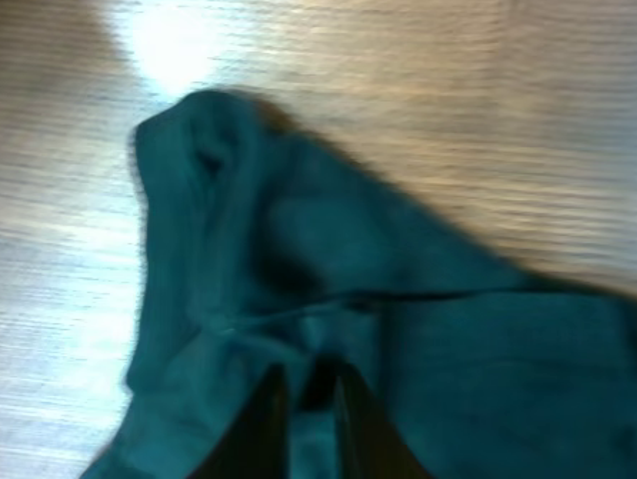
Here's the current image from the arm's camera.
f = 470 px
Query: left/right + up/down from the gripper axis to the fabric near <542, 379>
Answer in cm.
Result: Shift 6.7 cm right and 2.8 cm down.
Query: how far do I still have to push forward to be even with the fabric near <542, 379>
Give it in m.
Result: Close to 0.031 m.
